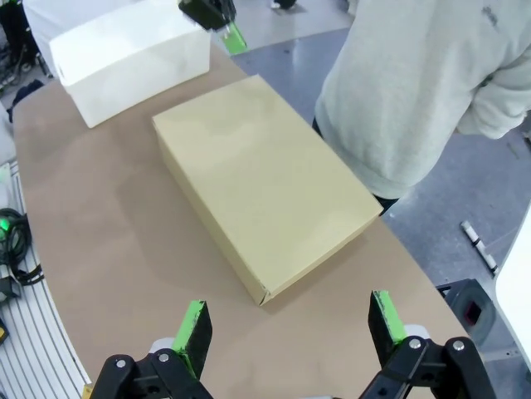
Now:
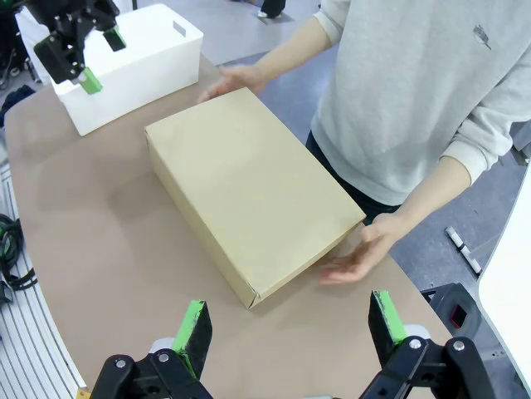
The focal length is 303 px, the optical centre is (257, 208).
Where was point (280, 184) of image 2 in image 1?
[293, 176]
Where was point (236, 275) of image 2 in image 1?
[246, 271]
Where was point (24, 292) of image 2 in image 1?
[32, 287]
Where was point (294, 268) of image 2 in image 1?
[306, 264]
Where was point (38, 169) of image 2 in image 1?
[46, 163]
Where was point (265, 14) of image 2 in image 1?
[278, 5]
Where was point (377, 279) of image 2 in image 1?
[393, 274]
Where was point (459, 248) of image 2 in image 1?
[474, 243]
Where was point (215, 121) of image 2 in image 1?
[225, 111]
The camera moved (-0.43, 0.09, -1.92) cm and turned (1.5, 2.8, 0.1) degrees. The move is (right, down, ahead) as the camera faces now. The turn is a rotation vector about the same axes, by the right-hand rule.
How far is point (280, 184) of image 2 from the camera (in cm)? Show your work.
Match in image 1: (293, 176)
Lens distortion: small
Corrected for the turn = (293, 176) rotated by (-1.5, -2.8, -0.1) degrees = (278, 184)
Parallax in x = 278 - 280 = -2 px, too small to triangulate
Estimated depth ~ 43.0 cm
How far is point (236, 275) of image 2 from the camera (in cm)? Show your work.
Match in image 1: (246, 271)
Lens distortion: small
Corrected for the turn = (246, 271) rotated by (-1.5, -2.8, -0.1) degrees = (231, 280)
Parallax in x = 231 - 236 = -5 px, too small to triangulate
Estimated depth ~ 39.5 cm
